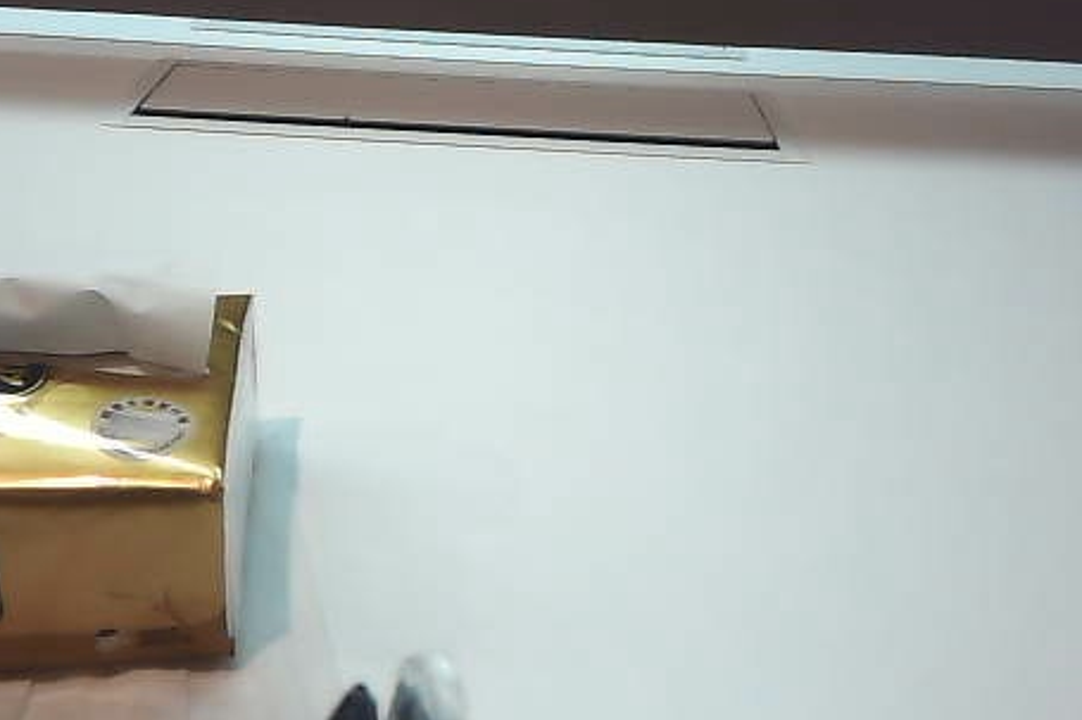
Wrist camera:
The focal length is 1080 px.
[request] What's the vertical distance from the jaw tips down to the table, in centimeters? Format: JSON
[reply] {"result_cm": 15.0}
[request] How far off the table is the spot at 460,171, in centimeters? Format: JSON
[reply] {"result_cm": 0.0}
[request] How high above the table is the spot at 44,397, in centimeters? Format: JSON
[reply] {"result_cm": 6.7}
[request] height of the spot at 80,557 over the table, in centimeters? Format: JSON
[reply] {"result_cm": 4.2}
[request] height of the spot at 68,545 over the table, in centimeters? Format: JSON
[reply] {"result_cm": 4.6}
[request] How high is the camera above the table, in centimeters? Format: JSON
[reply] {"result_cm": 23.0}
